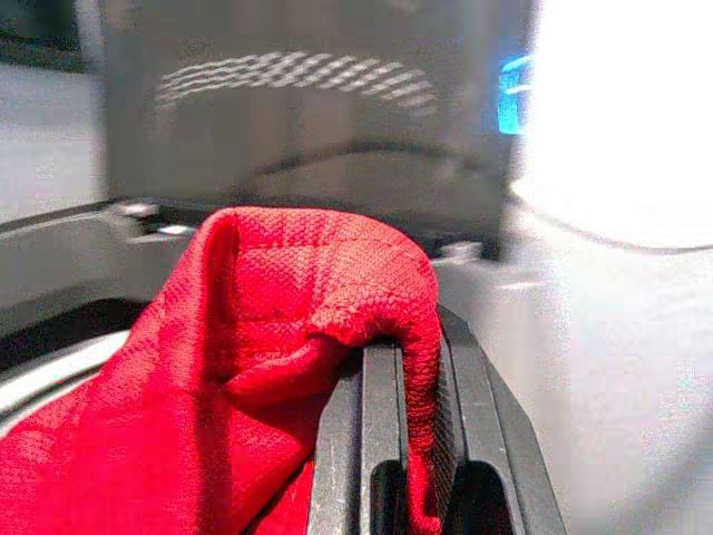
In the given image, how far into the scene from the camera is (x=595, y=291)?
0.469m

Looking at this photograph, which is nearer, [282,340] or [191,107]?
[282,340]

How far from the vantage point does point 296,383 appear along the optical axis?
8.9cm

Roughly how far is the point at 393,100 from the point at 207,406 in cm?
32.9

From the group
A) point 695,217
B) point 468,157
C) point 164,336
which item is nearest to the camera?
point 164,336

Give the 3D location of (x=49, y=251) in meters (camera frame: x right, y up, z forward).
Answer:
(-0.271, 0.011, 0.386)

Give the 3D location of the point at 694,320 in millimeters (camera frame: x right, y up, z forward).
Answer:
(334, -56, 445)

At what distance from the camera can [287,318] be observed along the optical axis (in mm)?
98

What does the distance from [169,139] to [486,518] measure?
475 millimetres

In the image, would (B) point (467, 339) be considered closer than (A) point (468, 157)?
Yes

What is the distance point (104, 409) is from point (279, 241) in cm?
5.3

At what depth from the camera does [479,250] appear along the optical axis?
0.342 meters

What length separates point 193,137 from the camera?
17.67 inches

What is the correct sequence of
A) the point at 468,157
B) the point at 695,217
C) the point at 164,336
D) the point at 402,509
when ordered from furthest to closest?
1. the point at 695,217
2. the point at 468,157
3. the point at 164,336
4. the point at 402,509

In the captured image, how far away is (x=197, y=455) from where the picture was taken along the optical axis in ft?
0.276

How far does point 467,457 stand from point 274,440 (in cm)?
4.5

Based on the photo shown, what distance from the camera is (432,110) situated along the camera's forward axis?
358mm

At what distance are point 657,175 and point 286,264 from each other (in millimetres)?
457

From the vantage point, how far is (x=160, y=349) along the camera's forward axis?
0.303 feet

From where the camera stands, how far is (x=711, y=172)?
41.5 centimetres

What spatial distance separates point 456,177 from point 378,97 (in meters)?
0.095

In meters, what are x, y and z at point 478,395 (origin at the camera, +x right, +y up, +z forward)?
(0.020, -0.022, 0.074)

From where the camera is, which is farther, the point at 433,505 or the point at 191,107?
the point at 191,107
